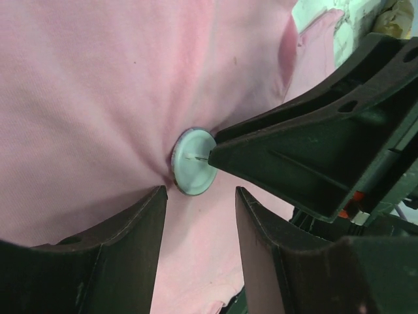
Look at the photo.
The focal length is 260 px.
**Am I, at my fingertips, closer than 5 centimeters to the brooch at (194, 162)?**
yes

